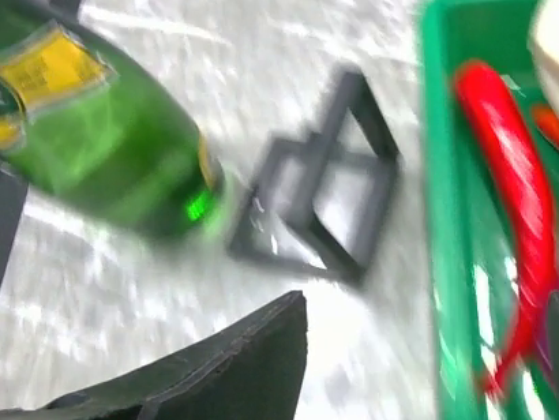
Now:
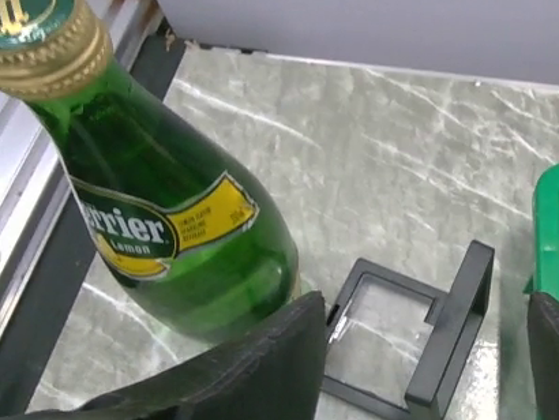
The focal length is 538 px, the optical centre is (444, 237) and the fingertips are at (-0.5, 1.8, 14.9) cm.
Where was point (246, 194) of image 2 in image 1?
[95, 55]
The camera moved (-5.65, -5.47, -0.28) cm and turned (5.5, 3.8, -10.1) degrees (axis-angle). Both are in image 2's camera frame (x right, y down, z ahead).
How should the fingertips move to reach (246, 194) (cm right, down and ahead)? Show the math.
Match in image 1: (95, 55)
Lens distortion: small
With the camera's turn undone = (95, 55) rotated by (-5.5, -3.8, 10.1) degrees = (89, 43)
Shift in x = 89 - 246 = -157 px
Pixels from centre = 89 - 444 = -355 px
Depth = (focal length * move right - pixels from centre * move ahead) / shift = (538 * (-5.65) - (-355) * (-0.28)) / (-157) = (-3039.7 - 99.4) / (-157) = -3139.1 / (-157) = 20.0 cm
Right of the camera = (x - centre x) * depth / focal length = (246 - 444) * 20.0 / 538 = -7.4 cm
Down from the camera = (y - centre y) * depth / focal length = (194 - 237) * 20.0 / 538 = -1.6 cm
Offset = (right, down, depth) - fingertips = (-7.4, -1.6, 20.0) - (-0.5, 1.8, 14.9) = (-6.9, -3.4, 5.1) cm
Between the fingers? no
